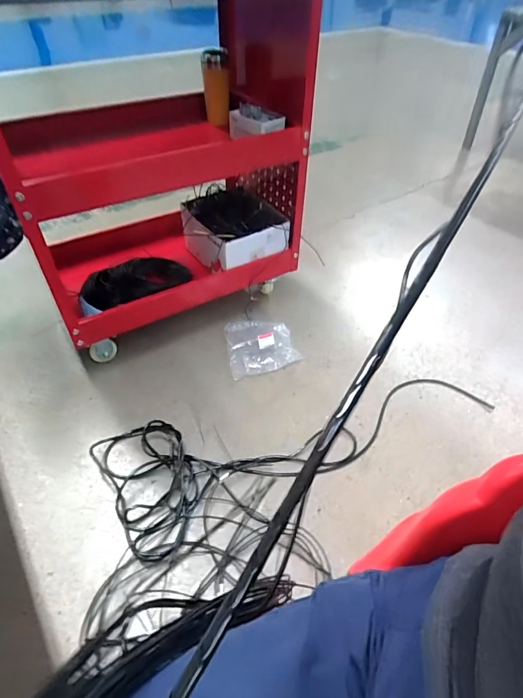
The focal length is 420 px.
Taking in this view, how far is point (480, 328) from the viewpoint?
1303 mm

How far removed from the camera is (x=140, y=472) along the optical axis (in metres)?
0.976

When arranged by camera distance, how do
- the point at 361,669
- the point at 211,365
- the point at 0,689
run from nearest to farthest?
the point at 361,669 → the point at 0,689 → the point at 211,365

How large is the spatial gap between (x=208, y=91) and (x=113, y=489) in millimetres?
1131

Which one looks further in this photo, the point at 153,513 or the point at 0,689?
the point at 153,513

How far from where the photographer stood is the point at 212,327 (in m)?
1.345

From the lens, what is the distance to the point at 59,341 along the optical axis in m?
1.291

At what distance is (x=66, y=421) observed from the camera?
1.103 metres

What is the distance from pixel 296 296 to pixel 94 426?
78.0cm

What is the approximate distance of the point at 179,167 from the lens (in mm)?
1006

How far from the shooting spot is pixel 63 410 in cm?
113.1

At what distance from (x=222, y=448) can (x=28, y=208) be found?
67.4 cm

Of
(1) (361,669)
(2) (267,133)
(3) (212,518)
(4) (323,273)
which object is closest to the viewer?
(1) (361,669)

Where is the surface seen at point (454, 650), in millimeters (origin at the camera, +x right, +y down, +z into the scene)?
(139, 218, 301)

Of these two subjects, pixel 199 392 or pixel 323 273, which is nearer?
pixel 199 392

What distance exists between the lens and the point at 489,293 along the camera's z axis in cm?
133.7

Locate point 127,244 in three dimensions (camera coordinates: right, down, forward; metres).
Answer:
(-0.524, -0.410, 1.629)

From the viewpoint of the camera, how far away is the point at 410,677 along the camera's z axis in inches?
12.00

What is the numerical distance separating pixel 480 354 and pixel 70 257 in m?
1.462

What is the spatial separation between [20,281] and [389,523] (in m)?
1.502

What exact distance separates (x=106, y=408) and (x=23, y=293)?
0.758 metres

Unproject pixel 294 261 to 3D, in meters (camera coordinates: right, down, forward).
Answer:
(0.110, -0.291, 1.384)
